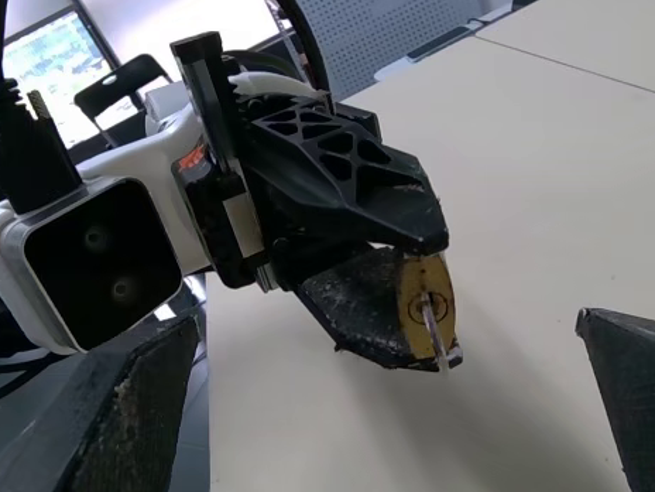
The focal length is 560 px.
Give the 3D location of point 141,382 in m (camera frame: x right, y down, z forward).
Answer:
(-0.025, 0.019, 0.075)

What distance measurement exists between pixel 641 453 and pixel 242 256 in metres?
0.133

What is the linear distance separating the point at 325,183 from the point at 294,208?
0.040 feet

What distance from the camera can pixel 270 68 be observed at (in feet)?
0.699

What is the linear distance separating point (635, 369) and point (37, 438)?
0.272 feet

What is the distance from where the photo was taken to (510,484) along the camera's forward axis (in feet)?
0.724

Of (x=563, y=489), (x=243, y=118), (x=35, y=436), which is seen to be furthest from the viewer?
(x=563, y=489)

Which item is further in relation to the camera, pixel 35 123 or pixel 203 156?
pixel 203 156

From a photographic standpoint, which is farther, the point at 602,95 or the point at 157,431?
the point at 602,95

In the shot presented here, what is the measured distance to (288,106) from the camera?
0.178 metres

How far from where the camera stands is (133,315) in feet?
0.526

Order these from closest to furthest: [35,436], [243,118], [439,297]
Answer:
[35,436] < [439,297] < [243,118]

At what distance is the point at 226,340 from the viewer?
1.317 feet

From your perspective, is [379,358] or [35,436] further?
[379,358]

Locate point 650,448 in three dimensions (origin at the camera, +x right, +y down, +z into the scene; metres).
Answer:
(0.047, 0.029, 0.077)

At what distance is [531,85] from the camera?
539mm

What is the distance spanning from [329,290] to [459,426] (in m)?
0.130

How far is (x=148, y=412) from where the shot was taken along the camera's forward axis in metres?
0.076

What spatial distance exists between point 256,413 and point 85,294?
0.195m

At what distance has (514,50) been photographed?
2.099ft

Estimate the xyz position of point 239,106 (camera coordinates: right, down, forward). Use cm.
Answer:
(-2.7, -4.3, 17.6)

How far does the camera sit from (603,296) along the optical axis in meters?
0.281
